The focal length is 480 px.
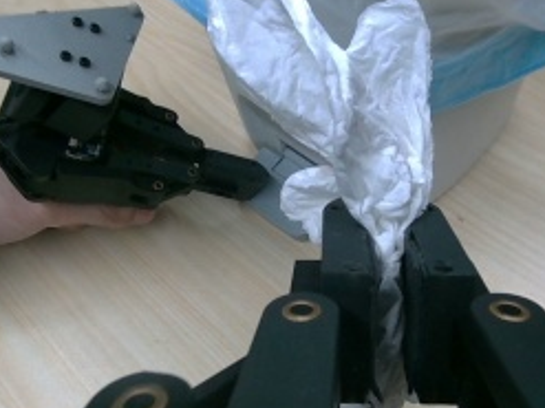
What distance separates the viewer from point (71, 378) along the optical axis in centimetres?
28.5

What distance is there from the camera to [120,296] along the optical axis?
0.307 m

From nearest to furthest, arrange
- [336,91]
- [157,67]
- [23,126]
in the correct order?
[336,91], [23,126], [157,67]

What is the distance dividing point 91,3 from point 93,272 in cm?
28.6

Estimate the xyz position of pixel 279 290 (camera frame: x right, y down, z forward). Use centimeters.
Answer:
(0.5, 5.1, 28.9)

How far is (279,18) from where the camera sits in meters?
0.096

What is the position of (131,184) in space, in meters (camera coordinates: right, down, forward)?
(-0.072, -0.010, 0.260)

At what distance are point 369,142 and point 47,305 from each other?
0.909 ft

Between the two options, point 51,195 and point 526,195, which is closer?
point 51,195

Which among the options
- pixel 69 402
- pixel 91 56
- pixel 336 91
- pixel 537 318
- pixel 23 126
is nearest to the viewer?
pixel 537 318

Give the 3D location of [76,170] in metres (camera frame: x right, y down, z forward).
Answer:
(-0.094, -0.016, 0.247)

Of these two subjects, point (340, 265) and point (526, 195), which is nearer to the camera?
point (340, 265)

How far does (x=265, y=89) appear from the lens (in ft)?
0.320

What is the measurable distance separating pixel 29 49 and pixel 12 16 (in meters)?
0.015

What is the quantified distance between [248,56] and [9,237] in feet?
0.771

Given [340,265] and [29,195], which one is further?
[29,195]

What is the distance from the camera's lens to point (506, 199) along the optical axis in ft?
0.961

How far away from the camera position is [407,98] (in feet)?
0.323

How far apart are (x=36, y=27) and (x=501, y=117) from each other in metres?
0.263

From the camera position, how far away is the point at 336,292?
0.077 metres

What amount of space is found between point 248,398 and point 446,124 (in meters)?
0.216

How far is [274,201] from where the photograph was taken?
31.0 centimetres

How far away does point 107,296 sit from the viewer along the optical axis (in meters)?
0.308
